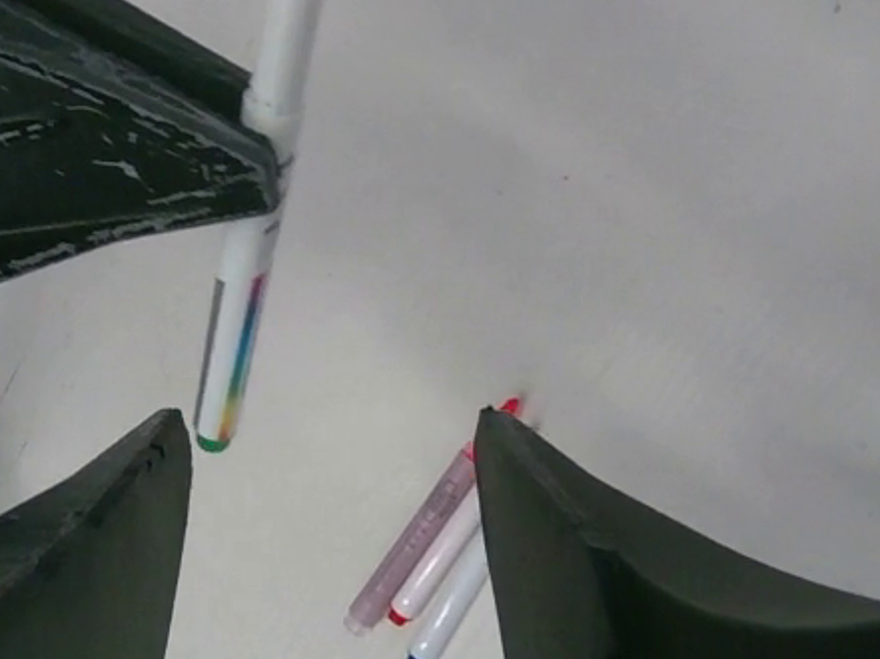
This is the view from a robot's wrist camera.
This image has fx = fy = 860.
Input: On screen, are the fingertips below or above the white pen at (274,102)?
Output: The fingertips appear below the white pen at (274,102) in the frame.
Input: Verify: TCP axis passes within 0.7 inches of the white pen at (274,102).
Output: no
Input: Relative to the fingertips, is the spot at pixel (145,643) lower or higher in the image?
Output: In the image, the spot at pixel (145,643) appears lower than the fingertips.
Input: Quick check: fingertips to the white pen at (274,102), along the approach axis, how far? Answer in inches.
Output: 1.3 inches along the approach axis.
